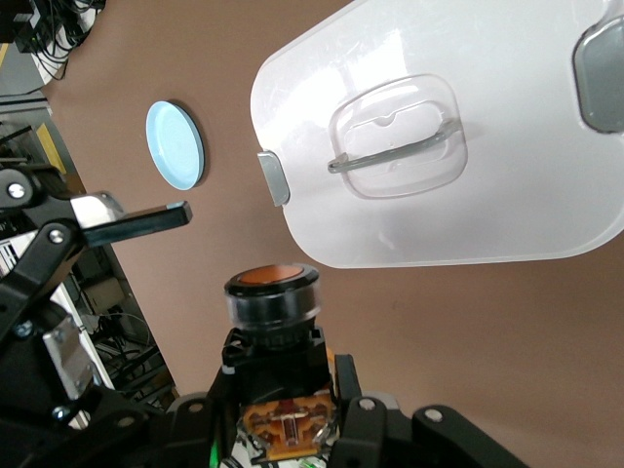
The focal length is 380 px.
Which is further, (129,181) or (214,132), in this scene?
(129,181)

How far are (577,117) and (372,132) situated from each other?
0.508 feet

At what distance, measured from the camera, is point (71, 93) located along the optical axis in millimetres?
1046

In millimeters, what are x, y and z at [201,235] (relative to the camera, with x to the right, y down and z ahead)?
(-265, 0, 887)

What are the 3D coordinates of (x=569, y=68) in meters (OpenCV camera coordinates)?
(0.162, -0.106, 0.237)

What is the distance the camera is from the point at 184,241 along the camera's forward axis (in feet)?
3.119

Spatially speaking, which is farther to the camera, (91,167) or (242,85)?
(91,167)

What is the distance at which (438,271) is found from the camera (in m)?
0.528

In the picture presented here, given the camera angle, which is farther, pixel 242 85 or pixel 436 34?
pixel 242 85

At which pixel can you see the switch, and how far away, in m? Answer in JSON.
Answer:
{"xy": [273, 292], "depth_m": 0.125}

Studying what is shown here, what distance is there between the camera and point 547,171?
0.266m

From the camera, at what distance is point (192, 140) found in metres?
0.759

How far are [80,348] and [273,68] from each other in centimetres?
29.9

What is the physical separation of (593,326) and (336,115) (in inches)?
14.74

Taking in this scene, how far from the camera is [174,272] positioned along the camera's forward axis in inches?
41.53

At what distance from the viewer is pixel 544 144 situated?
261 millimetres

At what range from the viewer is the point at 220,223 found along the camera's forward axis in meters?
0.820

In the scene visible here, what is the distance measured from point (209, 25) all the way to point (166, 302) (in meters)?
0.830
